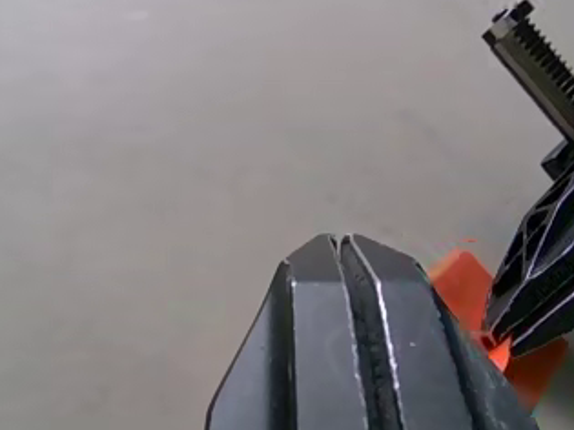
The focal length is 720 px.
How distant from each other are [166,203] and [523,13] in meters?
0.12

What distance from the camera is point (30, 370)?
0.500ft

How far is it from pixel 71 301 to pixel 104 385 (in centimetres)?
2.3

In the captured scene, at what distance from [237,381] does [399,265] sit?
24 millimetres

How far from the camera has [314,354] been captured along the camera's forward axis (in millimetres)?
68

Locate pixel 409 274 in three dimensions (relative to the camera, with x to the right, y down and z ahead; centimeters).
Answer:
(1.3, 0.7, 8.0)

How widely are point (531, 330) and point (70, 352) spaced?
0.11 m

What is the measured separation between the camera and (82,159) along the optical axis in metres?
0.20

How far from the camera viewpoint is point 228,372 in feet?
0.23

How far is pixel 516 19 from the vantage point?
0.22m

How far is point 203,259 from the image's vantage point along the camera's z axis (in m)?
0.19

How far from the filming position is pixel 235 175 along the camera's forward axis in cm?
21.5

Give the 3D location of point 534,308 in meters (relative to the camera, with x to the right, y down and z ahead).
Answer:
(0.062, 0.023, 0.179)

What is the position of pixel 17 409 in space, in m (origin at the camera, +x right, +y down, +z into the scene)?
(-0.055, 0.040, 0.146)

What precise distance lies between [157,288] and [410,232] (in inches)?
3.42

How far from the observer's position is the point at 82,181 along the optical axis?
0.19 meters

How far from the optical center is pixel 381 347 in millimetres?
69
